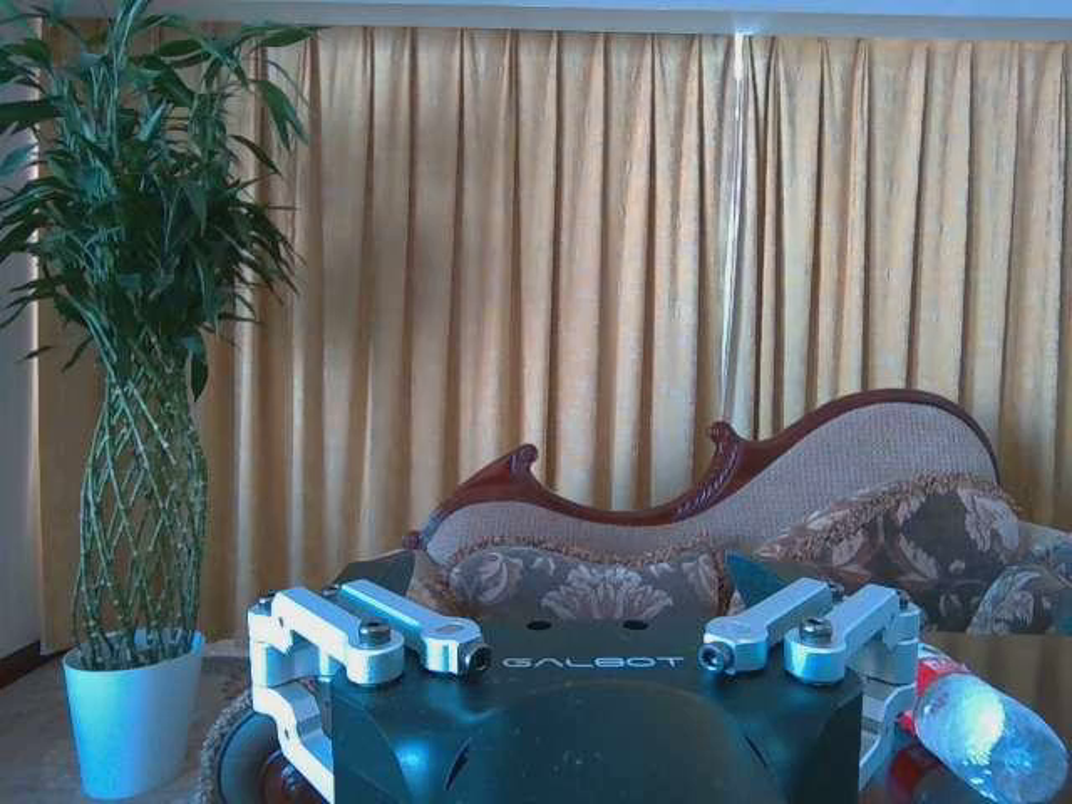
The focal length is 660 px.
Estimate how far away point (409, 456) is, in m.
2.469
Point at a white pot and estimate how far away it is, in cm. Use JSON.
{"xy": [128, 712], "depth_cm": 165.0}
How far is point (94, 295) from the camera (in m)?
1.656
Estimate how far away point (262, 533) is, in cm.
242.2
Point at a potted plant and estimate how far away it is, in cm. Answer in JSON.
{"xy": [143, 226], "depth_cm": 162.6}
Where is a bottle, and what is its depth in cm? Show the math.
Position in the image: (984, 736)
Opposite edges: (955, 773), (1005, 695)
Size in pixels = √((1005 - 955)² + (773 - 695)²) = 93 px
Physical size ≈ 6.1 cm
Distance = focal length × physical size / size in pixels = 660 × 6.1 / 93 = 43.3 cm
